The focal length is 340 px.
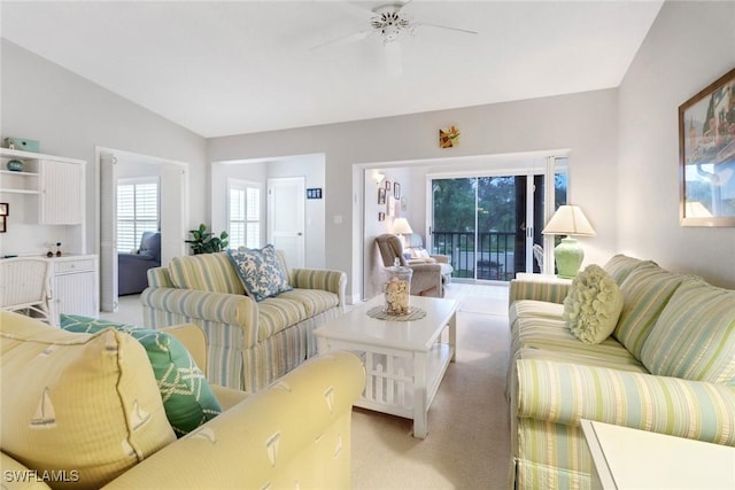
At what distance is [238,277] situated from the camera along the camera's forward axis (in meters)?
2.65

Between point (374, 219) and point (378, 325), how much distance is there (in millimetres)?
3317

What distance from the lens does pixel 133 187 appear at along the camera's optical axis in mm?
6188

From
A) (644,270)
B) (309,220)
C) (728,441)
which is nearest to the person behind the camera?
(728,441)

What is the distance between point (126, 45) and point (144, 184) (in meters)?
3.44

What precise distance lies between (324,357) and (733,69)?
6.85 ft

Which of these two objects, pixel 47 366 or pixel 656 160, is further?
pixel 656 160

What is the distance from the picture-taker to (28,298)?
9.82 feet

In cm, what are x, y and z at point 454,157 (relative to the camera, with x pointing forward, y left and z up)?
(405, -102, 103)

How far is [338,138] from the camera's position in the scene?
182 inches

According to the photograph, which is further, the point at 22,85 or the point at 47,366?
the point at 22,85

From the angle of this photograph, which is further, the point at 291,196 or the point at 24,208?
the point at 291,196

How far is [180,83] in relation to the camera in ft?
12.7

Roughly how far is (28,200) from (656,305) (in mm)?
5217

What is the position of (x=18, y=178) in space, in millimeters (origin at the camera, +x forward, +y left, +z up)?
(3473, 3531, 675)

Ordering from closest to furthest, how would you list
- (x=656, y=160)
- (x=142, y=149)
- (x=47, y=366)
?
(x=47, y=366) → (x=656, y=160) → (x=142, y=149)

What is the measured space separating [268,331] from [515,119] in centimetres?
334

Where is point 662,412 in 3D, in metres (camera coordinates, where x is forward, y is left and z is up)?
(0.93, -0.80, -0.46)

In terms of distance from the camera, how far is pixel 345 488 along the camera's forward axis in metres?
1.16

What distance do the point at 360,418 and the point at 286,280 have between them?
1.43 m

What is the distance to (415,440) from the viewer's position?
171 centimetres

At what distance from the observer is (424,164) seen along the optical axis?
4.46m

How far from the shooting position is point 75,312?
3533 millimetres
